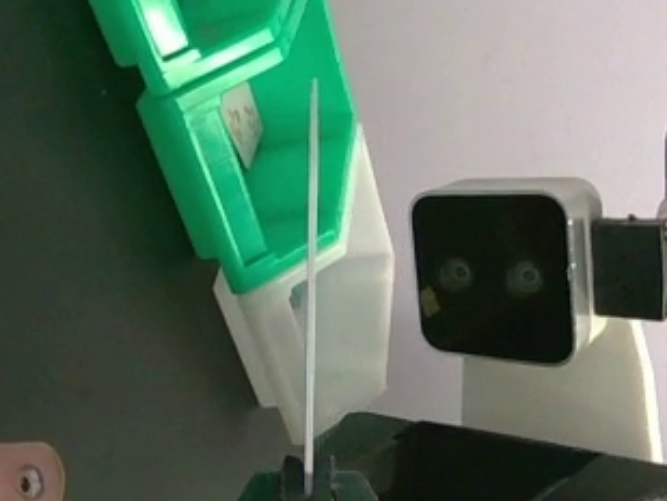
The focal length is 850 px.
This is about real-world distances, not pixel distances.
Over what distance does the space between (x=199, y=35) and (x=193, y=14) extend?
40 millimetres

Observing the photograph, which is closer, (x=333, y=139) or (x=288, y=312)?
(x=288, y=312)

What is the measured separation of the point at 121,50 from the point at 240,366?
0.702ft

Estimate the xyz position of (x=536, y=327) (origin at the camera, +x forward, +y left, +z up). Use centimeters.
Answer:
(19.6, -4.6, -1.7)

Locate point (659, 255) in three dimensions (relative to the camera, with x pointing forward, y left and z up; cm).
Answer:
(18.6, -7.1, -0.1)

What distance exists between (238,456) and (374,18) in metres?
0.492

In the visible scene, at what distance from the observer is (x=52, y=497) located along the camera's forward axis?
0.798 feet

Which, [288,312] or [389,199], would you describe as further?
[389,199]

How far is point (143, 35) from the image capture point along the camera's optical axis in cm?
37.0

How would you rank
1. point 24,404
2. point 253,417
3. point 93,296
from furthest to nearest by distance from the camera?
point 253,417, point 93,296, point 24,404

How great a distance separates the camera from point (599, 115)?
77.1 centimetres

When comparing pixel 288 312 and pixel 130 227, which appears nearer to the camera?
pixel 130 227

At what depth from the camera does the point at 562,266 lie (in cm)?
19.0

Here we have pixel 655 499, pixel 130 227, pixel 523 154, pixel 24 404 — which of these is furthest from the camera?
pixel 523 154

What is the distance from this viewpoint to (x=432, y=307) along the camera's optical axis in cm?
21.0

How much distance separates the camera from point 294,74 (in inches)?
21.96

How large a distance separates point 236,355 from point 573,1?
490 mm

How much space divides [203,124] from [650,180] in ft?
1.609

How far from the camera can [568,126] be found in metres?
0.776

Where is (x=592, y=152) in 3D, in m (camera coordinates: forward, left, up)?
(0.769, -0.233, 0.089)

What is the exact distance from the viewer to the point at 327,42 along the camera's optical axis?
1.778 feet

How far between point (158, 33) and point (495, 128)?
47.7 centimetres

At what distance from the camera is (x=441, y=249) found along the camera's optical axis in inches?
8.13
